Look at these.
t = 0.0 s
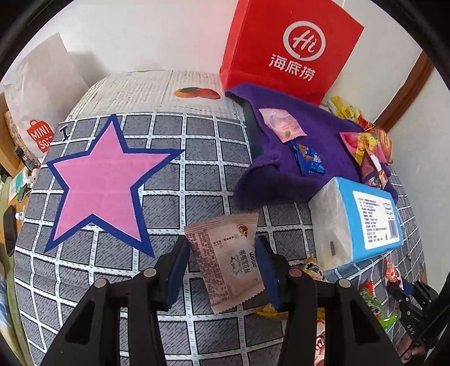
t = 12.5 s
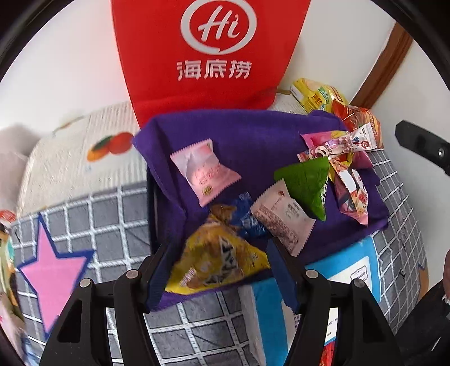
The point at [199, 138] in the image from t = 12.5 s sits 8.5 inches from the camera.
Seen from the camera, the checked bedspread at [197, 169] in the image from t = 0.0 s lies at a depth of 7.2 inches.
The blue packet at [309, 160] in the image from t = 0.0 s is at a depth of 8.1 inches.
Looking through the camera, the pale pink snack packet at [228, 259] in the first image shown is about 4.7 inches away.
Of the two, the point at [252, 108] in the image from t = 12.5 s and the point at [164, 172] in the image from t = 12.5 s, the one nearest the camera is the point at [164, 172] in the image from t = 12.5 s.
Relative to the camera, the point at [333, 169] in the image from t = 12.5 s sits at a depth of 7.8 inches.
